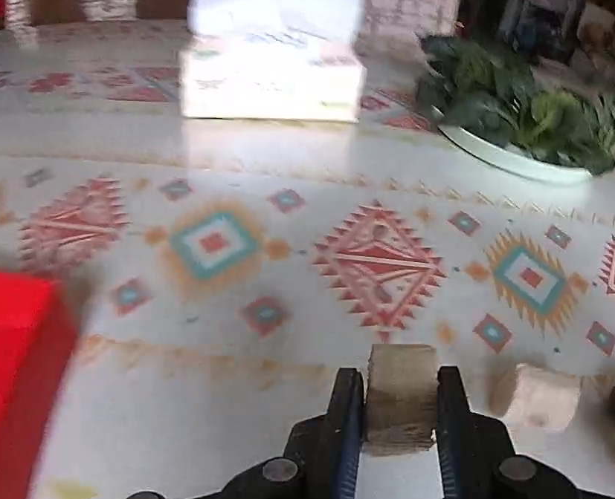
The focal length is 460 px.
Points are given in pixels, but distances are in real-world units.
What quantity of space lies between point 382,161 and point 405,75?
0.19 m

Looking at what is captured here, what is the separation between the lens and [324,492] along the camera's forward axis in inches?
2.98

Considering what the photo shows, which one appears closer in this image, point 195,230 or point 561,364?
point 561,364

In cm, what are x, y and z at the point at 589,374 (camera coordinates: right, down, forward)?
(14.3, 6.5, 19.6)

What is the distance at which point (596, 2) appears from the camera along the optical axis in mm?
2756

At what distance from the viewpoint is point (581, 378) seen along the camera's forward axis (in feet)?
0.64

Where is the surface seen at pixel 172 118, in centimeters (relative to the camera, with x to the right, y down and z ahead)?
(-11.2, -10.4, 34.8)

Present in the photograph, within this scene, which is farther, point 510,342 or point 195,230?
point 195,230

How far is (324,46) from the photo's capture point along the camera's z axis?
333 mm

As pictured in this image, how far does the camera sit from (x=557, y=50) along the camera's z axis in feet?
10.02

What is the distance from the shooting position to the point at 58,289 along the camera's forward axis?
0.17m

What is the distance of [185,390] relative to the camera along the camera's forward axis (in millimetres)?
182

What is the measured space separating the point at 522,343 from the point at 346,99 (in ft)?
0.74

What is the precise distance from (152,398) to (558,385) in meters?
0.17

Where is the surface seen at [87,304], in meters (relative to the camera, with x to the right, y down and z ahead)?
(-0.112, 0.026, 0.209)

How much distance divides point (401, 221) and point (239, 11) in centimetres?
20.8

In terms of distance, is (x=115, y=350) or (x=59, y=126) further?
(x=59, y=126)

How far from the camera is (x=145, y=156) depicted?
0.30 metres

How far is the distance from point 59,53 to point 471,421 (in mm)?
579

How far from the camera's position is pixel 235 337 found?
20.4 cm

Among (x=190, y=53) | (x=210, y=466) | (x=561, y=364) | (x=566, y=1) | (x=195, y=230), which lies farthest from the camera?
(x=566, y=1)

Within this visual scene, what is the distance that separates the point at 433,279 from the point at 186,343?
132mm

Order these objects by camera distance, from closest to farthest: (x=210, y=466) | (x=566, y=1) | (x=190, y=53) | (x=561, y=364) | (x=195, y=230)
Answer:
(x=210, y=466) < (x=561, y=364) < (x=195, y=230) < (x=190, y=53) < (x=566, y=1)
